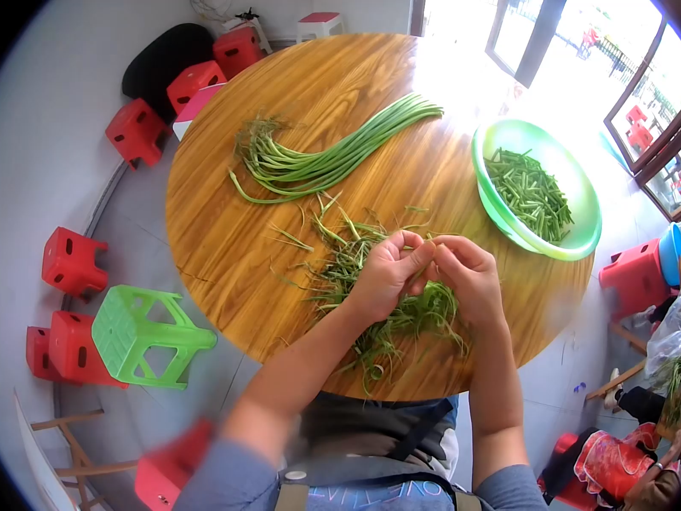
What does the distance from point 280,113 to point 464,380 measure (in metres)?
0.639

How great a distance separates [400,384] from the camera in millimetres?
331

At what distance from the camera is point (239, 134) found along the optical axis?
509 millimetres

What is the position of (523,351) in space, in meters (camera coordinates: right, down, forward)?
(0.296, 0.154, 0.325)

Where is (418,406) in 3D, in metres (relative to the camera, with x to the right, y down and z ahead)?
(0.160, 0.312, 0.460)

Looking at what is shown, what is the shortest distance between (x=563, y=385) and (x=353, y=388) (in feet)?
4.427

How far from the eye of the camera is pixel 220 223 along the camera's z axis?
44.8 centimetres

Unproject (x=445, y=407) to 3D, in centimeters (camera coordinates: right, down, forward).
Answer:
(22.3, 32.3, 45.6)

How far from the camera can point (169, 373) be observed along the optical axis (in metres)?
0.843

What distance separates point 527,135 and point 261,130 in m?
0.561

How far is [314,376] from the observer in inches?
11.64

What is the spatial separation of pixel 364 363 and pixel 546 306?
0.334 meters

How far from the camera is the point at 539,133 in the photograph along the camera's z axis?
0.378 m

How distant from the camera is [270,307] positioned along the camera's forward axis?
1.284ft

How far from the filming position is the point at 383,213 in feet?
1.375

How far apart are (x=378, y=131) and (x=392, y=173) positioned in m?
0.092

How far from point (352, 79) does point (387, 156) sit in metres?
0.286

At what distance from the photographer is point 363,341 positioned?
1.148 ft
